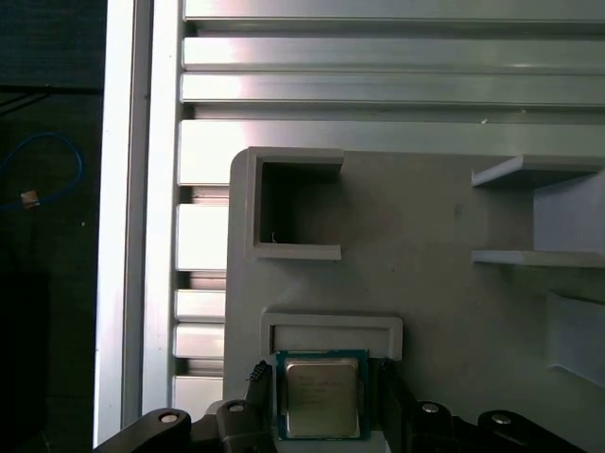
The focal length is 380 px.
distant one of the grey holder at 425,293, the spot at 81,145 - The spot at 81,145
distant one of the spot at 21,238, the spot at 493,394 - The spot at 21,238
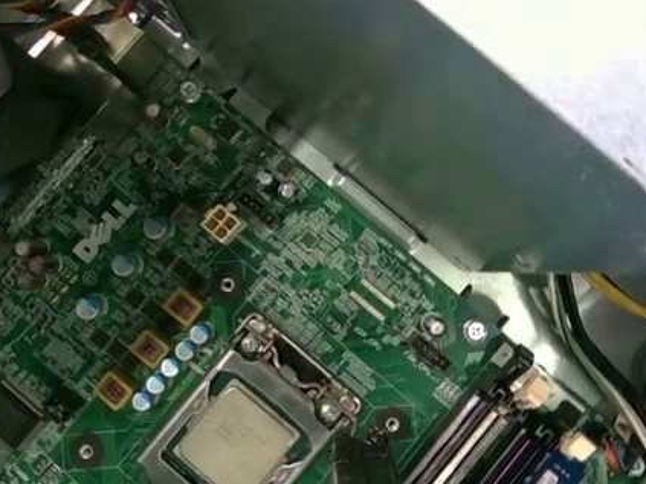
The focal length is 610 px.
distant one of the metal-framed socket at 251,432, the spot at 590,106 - The metal-framed socket at 251,432
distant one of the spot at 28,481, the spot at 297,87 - The spot at 28,481
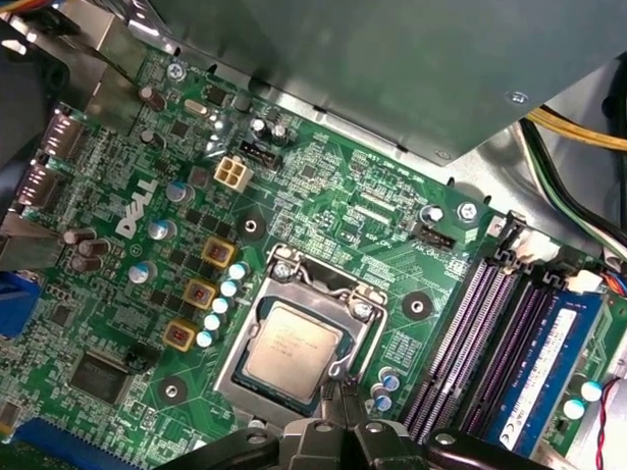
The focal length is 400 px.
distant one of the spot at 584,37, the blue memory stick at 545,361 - The blue memory stick at 545,361
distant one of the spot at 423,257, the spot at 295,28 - The spot at 423,257
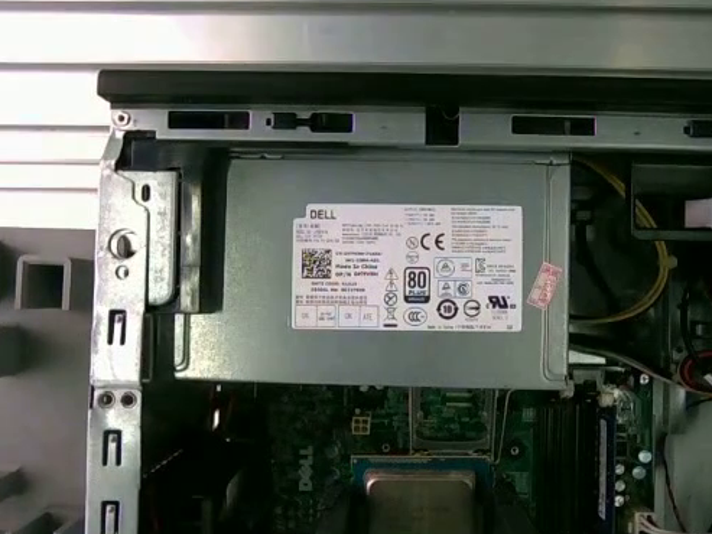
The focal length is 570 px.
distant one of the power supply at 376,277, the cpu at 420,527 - The power supply
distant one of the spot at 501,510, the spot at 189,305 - The spot at 189,305
